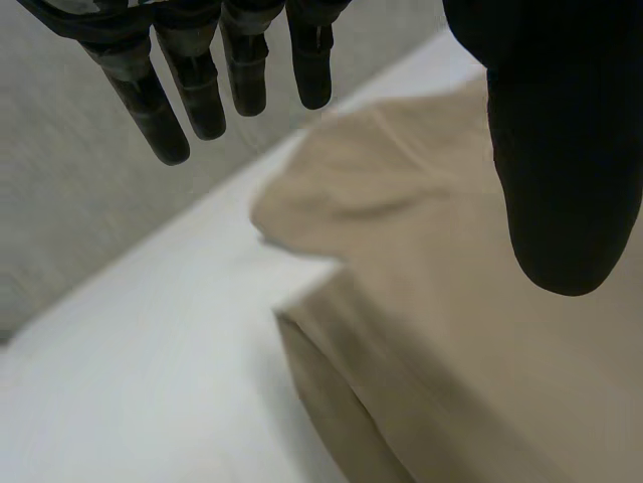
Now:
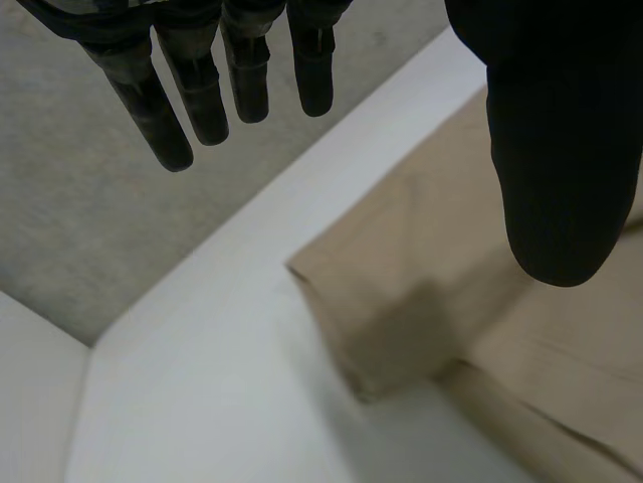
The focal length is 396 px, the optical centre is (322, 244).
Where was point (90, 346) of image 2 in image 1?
[4, 343]
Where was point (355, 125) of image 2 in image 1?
[294, 147]
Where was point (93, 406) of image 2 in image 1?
out of view
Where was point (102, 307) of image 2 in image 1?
[23, 303]
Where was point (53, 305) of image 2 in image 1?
out of view
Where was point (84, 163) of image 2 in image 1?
[16, 157]
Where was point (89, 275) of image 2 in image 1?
[11, 269]
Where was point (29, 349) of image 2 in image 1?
out of view
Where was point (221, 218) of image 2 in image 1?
[157, 224]
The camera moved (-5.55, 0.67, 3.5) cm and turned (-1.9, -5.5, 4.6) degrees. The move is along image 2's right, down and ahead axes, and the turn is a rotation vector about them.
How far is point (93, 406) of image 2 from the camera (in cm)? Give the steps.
Match in image 1: out of view, so can't triangulate
Depth by eye ≈ 52.2 cm
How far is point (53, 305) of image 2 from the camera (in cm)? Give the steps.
Match in image 1: out of view, so can't triangulate
Depth by eye ≈ 66.7 cm
